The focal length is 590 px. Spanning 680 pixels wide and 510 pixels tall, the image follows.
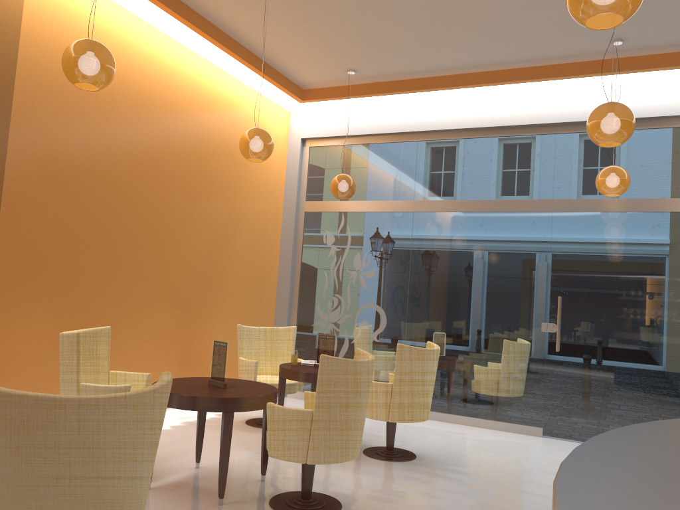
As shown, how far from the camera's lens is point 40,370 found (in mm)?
4747

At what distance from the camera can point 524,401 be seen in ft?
21.6

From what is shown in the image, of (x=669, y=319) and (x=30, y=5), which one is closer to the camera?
(x=30, y=5)

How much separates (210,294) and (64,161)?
2.34 metres

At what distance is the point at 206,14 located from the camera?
5686 millimetres

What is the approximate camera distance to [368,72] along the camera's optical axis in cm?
686

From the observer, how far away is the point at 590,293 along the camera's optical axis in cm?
639

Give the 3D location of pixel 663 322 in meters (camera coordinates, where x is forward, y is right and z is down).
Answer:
(6.07, 3.33, 0.70)

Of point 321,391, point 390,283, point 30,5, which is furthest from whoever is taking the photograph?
point 390,283

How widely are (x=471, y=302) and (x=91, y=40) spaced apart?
16.2 ft

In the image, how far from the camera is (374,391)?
16.5 feet

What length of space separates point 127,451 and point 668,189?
603 centimetres

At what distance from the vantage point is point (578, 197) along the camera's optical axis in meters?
6.54

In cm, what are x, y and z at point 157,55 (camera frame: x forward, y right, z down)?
(581, -181, -197)

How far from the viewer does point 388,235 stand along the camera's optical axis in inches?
293

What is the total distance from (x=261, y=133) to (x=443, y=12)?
2009mm

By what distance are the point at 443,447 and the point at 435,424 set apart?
1059 millimetres

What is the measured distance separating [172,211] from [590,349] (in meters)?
4.67

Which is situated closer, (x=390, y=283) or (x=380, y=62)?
(x=380, y=62)

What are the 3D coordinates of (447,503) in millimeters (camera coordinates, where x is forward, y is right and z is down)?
(4073, 746, 1720)

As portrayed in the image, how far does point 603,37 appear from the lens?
559cm

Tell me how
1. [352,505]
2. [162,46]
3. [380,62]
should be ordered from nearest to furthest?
[352,505], [162,46], [380,62]

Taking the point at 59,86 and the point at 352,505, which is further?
the point at 59,86
